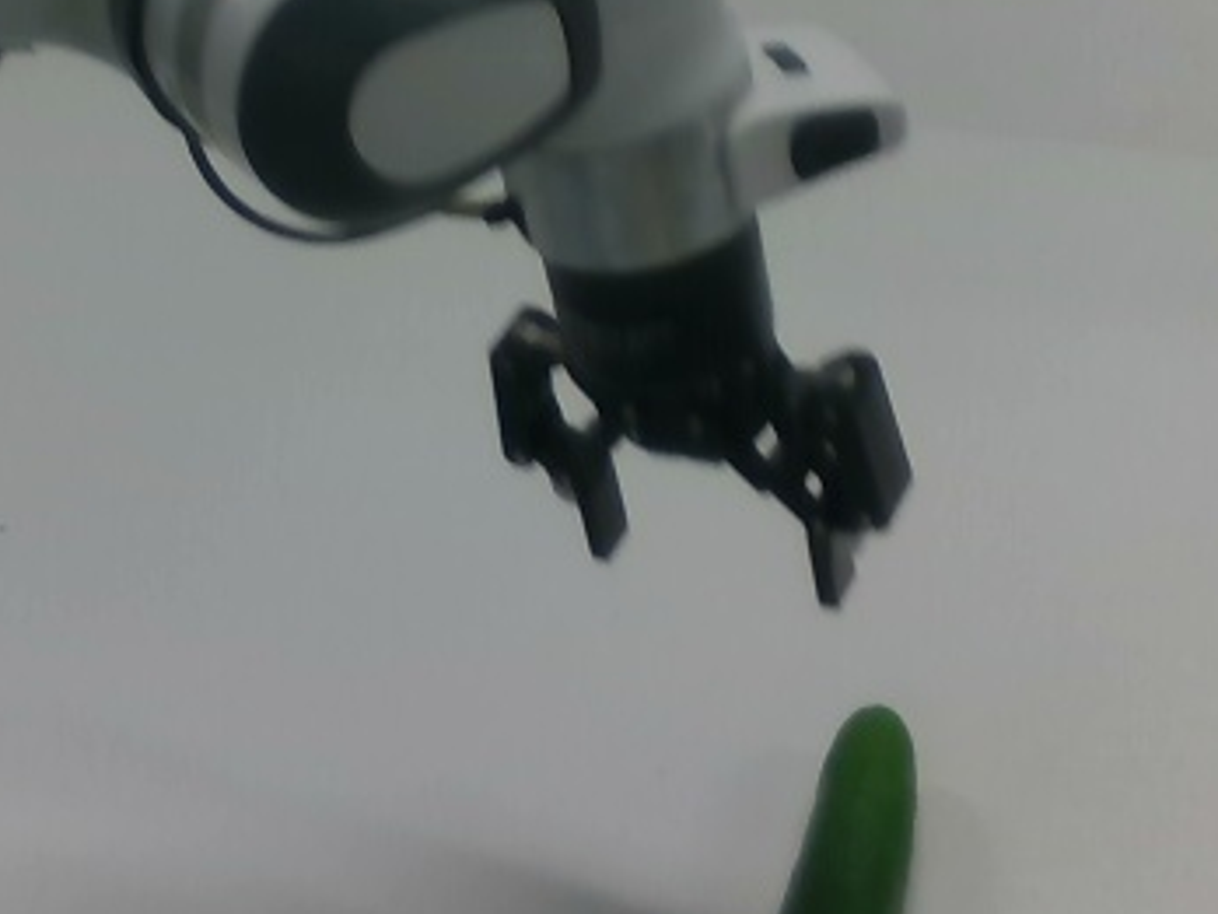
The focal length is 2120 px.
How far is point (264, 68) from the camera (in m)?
0.588
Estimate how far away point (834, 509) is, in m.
0.741
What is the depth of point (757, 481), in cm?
73.9
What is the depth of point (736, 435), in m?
0.735
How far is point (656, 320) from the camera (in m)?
0.697
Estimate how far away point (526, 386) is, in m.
0.781
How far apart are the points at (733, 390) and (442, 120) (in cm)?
18.9
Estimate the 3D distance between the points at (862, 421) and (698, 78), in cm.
14.4
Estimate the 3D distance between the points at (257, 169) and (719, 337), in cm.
18.6
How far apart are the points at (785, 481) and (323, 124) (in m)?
0.246
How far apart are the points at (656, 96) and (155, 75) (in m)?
0.153
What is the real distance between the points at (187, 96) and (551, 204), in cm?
12.6
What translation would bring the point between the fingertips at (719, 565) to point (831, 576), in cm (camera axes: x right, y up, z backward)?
3.3, 0.4, 4.0
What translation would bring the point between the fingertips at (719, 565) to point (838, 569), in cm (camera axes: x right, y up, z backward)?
3.6, 0.6, 4.1
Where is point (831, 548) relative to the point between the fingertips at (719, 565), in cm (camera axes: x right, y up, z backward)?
3.2, 1.5, 4.5
